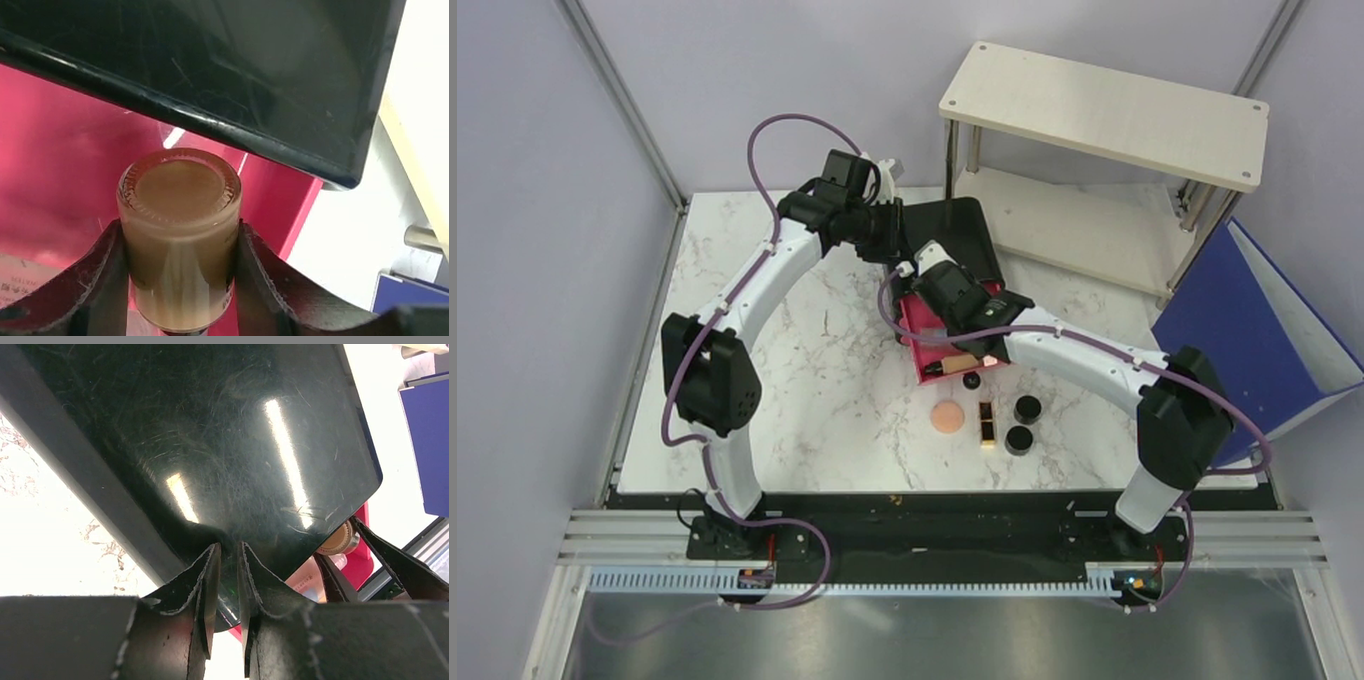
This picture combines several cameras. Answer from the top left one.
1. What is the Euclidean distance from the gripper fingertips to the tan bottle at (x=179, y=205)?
The tan bottle at (x=179, y=205) is 31 millimetres away.
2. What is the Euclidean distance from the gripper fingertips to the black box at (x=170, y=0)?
The black box at (x=170, y=0) is 81 millimetres away.
